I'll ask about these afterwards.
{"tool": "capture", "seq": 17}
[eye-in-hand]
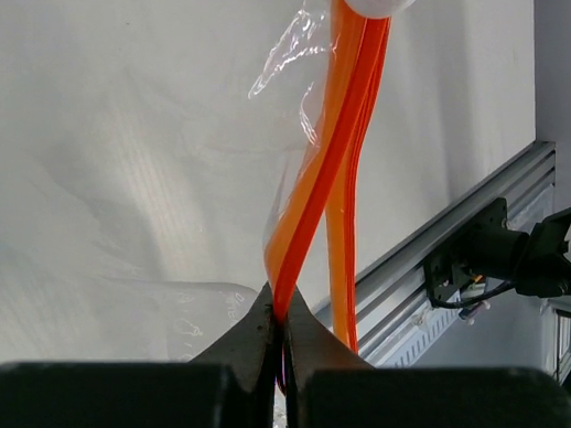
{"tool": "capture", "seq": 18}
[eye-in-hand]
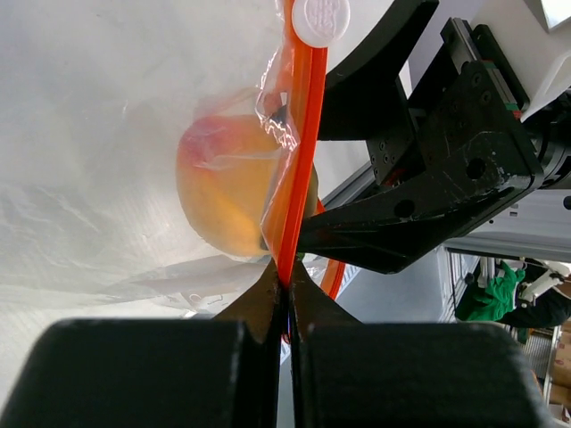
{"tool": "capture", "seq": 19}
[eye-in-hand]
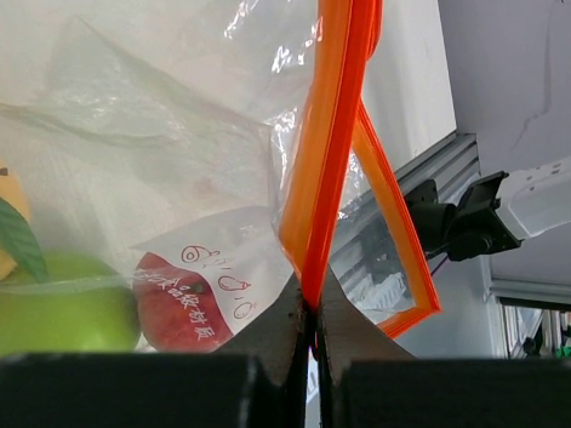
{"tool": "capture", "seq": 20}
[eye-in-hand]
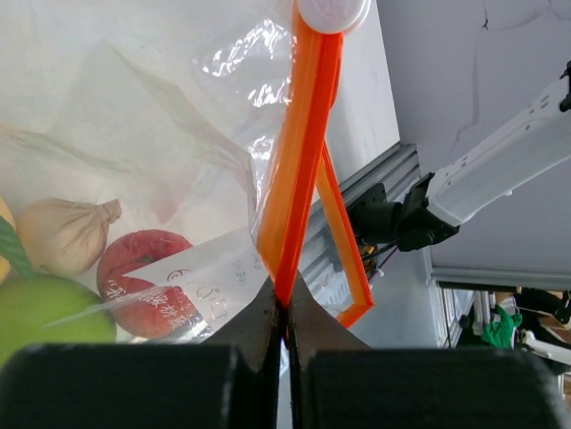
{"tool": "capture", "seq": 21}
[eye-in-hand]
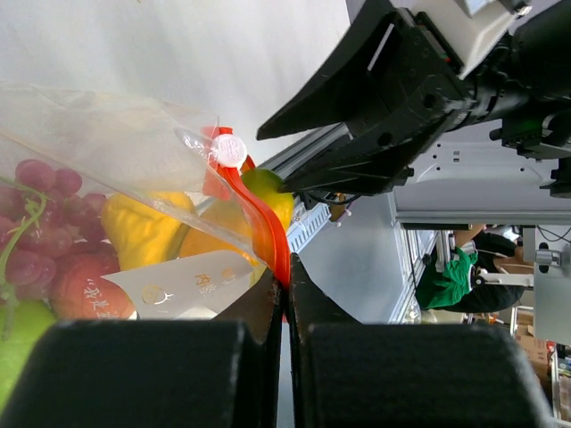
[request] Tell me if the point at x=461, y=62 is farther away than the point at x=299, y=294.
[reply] Yep.
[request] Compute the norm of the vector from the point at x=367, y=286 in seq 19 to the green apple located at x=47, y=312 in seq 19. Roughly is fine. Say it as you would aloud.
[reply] Thirty-seven centimetres.
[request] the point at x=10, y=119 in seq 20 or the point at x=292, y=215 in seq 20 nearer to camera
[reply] The point at x=292, y=215 in seq 20.
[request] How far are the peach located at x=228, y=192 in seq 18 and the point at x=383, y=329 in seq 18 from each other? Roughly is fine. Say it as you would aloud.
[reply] Fifteen centimetres.
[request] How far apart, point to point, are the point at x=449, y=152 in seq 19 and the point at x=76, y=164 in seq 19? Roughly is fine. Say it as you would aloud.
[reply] Fifty-eight centimetres.
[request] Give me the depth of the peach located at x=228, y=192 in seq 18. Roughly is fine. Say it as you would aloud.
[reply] Eighteen centimetres.
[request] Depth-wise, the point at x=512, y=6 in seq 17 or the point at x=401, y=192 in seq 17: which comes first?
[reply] The point at x=401, y=192 in seq 17.
